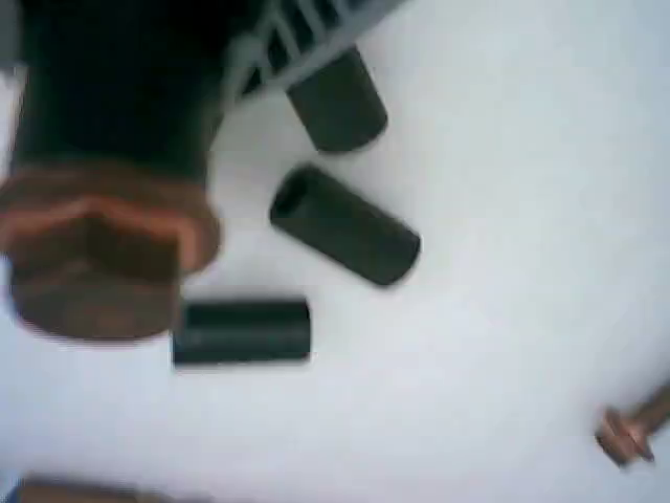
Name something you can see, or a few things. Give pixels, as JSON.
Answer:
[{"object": "sleeve", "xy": [106, 94]}]

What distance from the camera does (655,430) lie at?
0.195m

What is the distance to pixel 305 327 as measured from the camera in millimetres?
222

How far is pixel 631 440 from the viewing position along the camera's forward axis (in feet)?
0.629

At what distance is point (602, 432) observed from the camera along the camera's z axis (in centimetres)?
19.9
